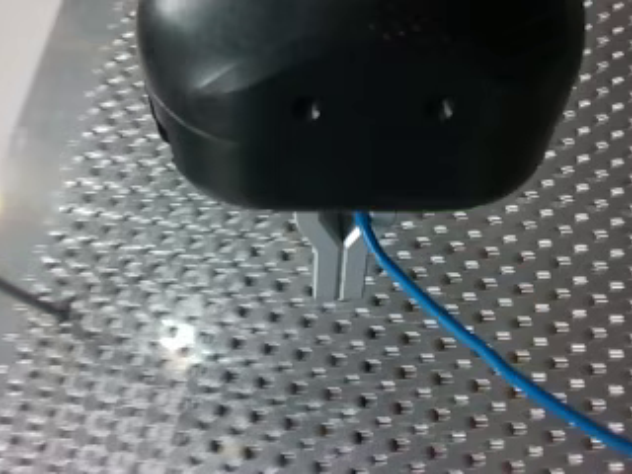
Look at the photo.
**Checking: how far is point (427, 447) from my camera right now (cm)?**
Around 32.9 centimetres.

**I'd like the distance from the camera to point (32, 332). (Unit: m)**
Maybe 0.371 metres.

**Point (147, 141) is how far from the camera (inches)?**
Maybe 16.3 inches.

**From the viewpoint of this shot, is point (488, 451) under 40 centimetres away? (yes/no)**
yes

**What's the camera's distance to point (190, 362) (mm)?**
355 millimetres or so.

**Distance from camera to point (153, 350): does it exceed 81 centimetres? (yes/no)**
no

